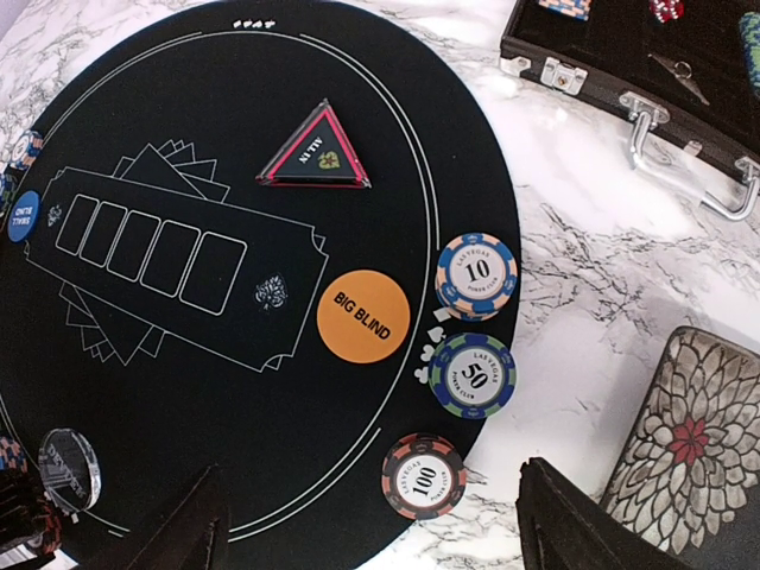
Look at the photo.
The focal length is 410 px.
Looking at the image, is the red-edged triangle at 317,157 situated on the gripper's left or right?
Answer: Left.
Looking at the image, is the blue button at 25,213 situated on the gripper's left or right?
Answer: Left.
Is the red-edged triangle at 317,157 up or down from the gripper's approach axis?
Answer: Up.
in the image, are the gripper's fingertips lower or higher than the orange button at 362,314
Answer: Lower.
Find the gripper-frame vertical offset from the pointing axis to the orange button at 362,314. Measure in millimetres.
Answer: 20 millimetres down.
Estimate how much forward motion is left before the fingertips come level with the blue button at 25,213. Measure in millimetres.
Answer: 210 millimetres.
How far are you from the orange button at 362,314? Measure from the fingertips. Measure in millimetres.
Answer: 124 millimetres.
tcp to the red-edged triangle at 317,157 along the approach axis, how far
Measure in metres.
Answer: 0.184 metres.
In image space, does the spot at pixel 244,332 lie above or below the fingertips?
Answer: Above.
